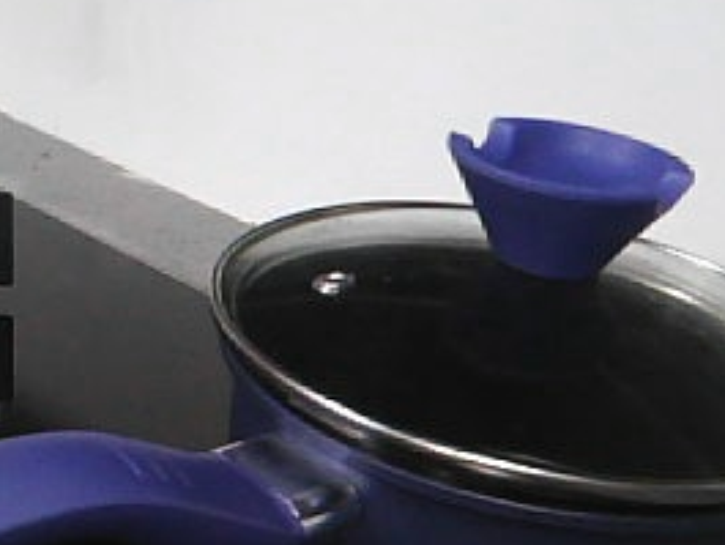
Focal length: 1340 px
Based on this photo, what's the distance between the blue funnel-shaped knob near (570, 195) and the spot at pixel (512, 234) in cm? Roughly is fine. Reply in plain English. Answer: Taking depth into account, the blue funnel-shaped knob near (570, 195) and the spot at pixel (512, 234) are 3 centimetres apart.
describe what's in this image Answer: A blue pot with a long handle and a transparent, metal-rimmed lid topped by a flared blue knob sits in front of a gray surface and a white background.
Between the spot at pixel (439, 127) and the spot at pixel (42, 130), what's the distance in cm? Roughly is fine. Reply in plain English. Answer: distance from the spot at pixel (439, 127) to the spot at pixel (42, 130) is roughly 35 centimetres
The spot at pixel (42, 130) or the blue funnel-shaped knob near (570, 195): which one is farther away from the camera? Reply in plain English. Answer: In this photo, of the spot at pixel (42, 130) and the blue funnel-shaped knob near (570, 195), the more distant one is the spot at pixel (42, 130).
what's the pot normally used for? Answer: cooking food on a stove
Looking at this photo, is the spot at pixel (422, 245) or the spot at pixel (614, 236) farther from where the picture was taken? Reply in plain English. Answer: For the spot at pixel (422, 245) versus the spot at pixel (614, 236), the deeper object is the spot at pixel (422, 245).
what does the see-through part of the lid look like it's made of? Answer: It looks like clear glass.
